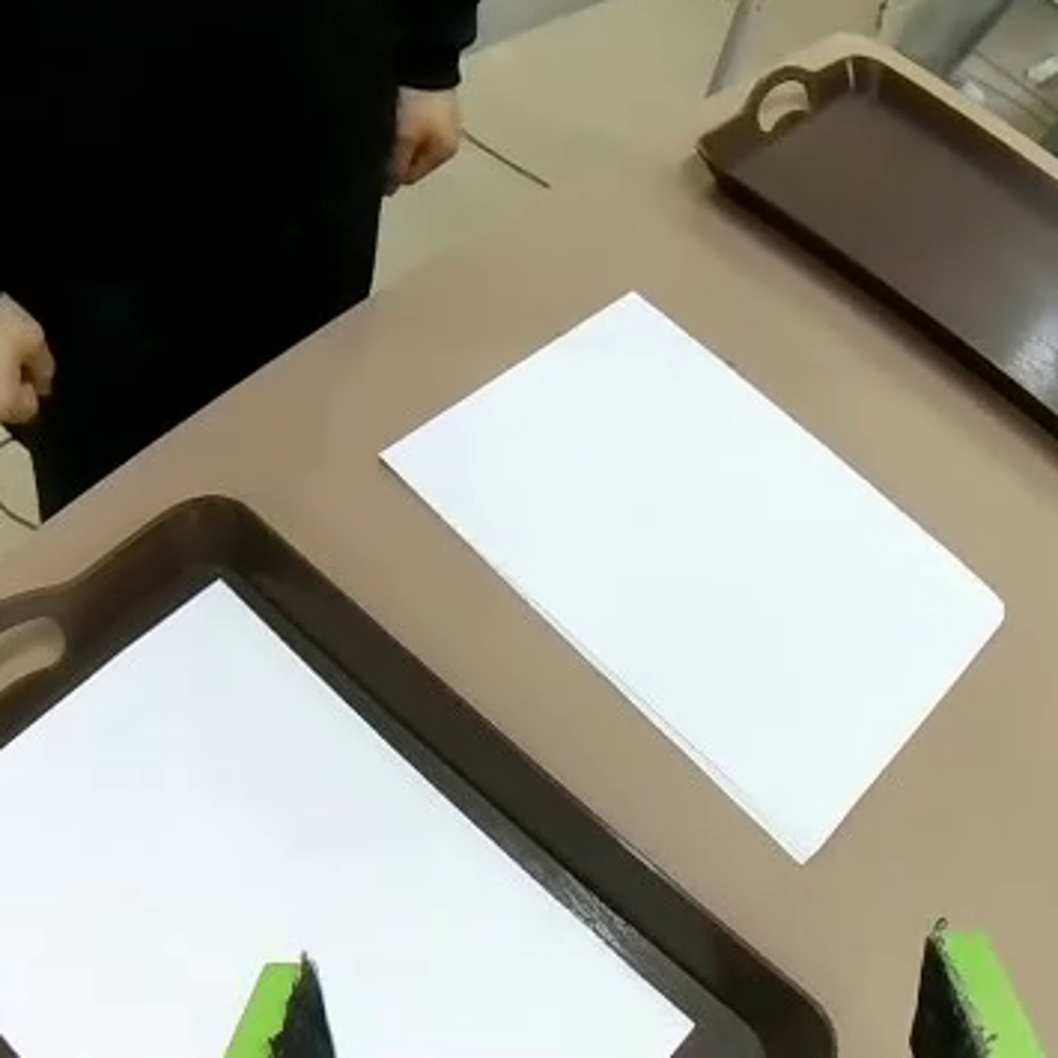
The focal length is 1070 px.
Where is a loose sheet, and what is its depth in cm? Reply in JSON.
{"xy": [704, 549], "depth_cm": 56.5}
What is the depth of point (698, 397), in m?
0.61
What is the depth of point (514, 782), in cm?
47.1
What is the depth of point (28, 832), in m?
0.42
